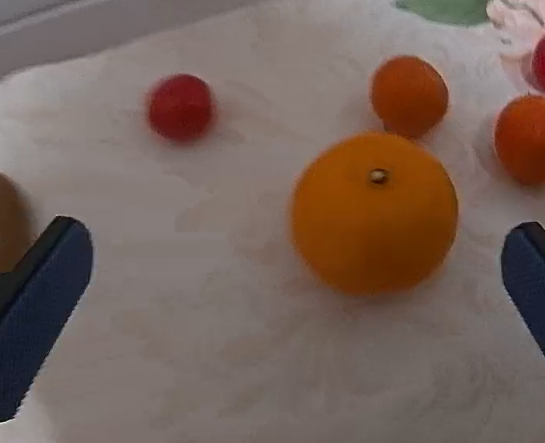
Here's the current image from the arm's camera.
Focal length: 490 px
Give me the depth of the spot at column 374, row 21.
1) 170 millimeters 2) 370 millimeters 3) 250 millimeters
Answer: 3)
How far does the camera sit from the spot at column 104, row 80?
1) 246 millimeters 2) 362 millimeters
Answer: 1)
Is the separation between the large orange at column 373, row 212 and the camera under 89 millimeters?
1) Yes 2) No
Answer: 2)
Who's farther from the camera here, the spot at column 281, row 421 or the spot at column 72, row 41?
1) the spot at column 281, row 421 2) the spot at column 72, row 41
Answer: 2)
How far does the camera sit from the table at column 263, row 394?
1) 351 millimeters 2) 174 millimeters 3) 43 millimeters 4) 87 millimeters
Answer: 2)
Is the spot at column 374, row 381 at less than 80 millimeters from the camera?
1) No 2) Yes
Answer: 1)
